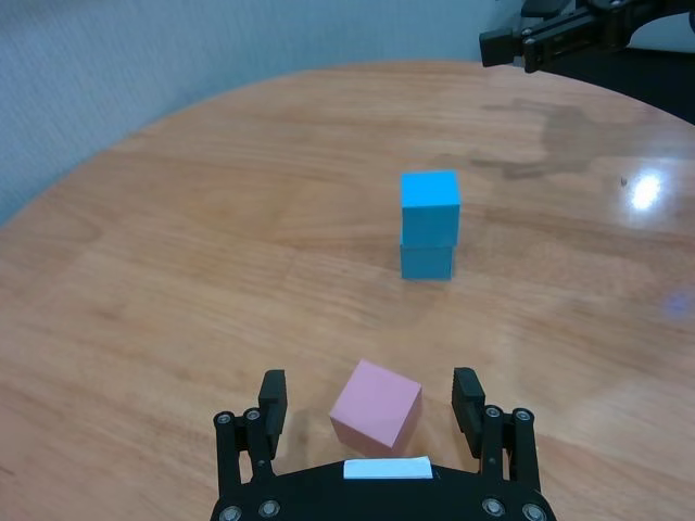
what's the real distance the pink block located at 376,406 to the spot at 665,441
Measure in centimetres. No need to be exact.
about 13 centimetres
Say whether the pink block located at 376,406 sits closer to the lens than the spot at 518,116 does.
yes
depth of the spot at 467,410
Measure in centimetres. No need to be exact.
about 15 centimetres
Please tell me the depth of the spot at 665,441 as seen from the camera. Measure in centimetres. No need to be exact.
about 18 centimetres
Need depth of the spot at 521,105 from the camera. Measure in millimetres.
about 381 millimetres
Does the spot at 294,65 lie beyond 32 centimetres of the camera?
yes
